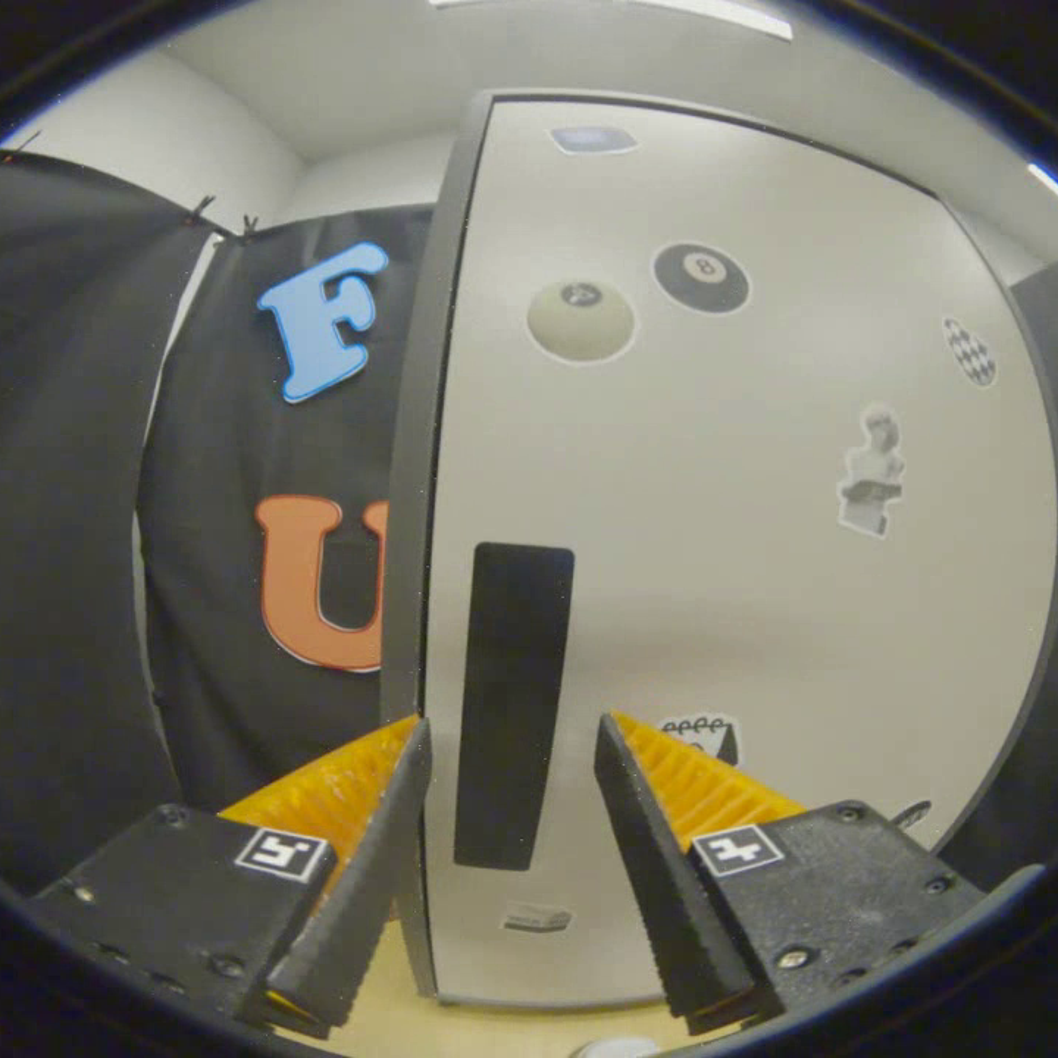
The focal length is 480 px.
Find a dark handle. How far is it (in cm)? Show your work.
Pixel: (512, 706)
Endpoints: (463, 702), (557, 710)
Apparent size = √((557 - 463)² + (710 - 702)²) = 94 px
True size ≈ 3.3 cm
Distance from the camera = focal length · true size / apparent size = 480 · 3.3 / 94 = 16.9 cm
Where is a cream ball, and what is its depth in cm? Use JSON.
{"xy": [581, 319], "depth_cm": 16.0}
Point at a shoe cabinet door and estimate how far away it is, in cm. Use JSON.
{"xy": [792, 616], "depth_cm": 15.3}
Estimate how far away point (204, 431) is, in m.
0.747
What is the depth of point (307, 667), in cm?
69.1
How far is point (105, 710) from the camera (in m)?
0.624
